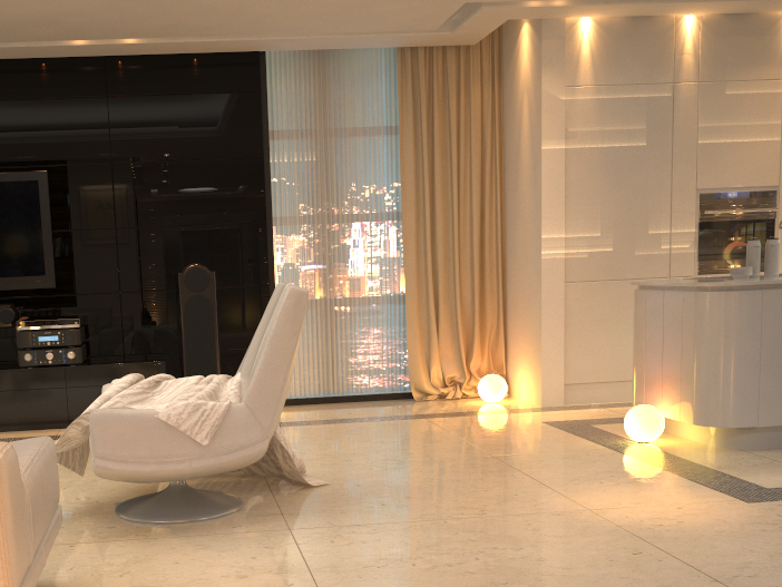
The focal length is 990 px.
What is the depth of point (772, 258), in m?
5.362
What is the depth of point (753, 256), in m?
5.356
